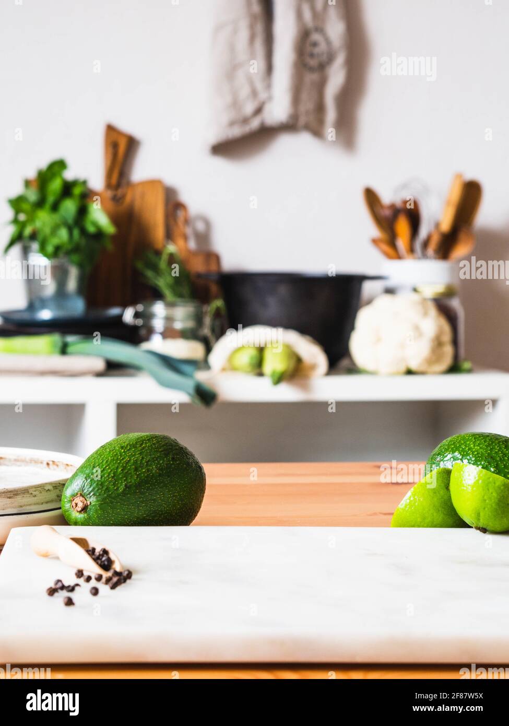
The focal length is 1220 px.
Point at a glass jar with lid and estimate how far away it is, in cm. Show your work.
Pixel: (431, 289)
Edge pixels: (402, 260), (464, 356)
Span in pixels = √((464 − 402)² + (356 − 260)²) = 114 px
Actual span ≈ 18.7 cm
Distance from the camera = focal length × actual span ÷ span in pixels = 1220 × 18.7 ÷ 114 = 200.1 cm
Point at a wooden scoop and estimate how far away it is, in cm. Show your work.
Pixel: (70, 549)
Edge pixels: (32, 536), (122, 569)
Span in pixels = √((122 − 32)² + (569 − 536)²) = 96 px
Actual span ≈ 8.0 cm
Distance from the camera = focal length × actual span ÷ span in pixels = 1220 × 8.0 ÷ 96 = 101.7 cm
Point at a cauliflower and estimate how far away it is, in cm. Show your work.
Pixel: (401, 336)
Edge pixels: (351, 333), (451, 340)
Span in pixels = √((451 − 351)² + (340 − 333)²) = 100 px
Actual span ≈ 15.5 cm
Distance from the camera = focal length × actual span ÷ span in pixels = 1220 × 15.5 ÷ 100 = 189.1 cm
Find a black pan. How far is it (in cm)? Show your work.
Pixel: (295, 304)
Edge pixels: (202, 275), (355, 314)
Span in pixels = √((355 − 202)² + (314 − 275)²) = 158 px
Actual span ≈ 24.7 cm
Distance from the camera = focal length × actual span ÷ span in pixels = 1220 × 24.7 ÷ 158 = 190.7 cm
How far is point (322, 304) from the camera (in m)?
1.904
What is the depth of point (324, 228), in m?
2.160
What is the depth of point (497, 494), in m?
1.050
